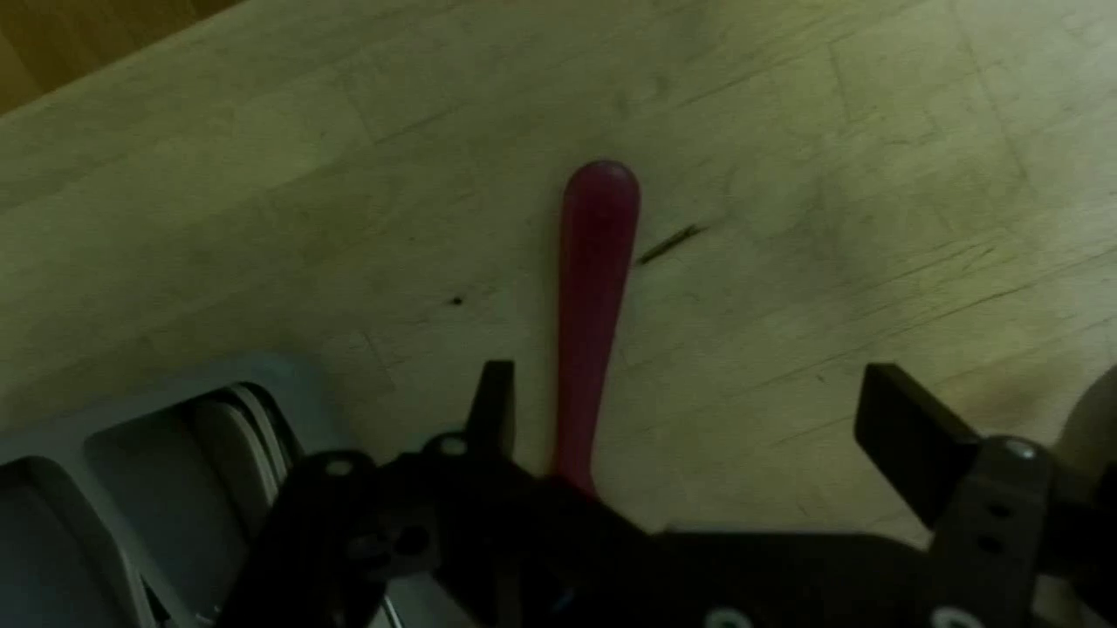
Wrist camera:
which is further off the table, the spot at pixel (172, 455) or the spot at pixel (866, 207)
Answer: spot at pixel (172, 455)
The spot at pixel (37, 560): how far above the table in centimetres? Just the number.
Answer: 1.9
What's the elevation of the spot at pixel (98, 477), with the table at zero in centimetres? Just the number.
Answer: 4.3
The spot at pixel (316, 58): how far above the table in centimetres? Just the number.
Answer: 0.0
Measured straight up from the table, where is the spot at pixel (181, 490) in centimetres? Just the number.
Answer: 2.6
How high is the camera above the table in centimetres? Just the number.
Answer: 18.7
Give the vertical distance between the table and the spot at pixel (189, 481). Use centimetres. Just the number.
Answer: 2.1
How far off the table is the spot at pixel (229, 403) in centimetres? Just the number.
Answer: 1.6
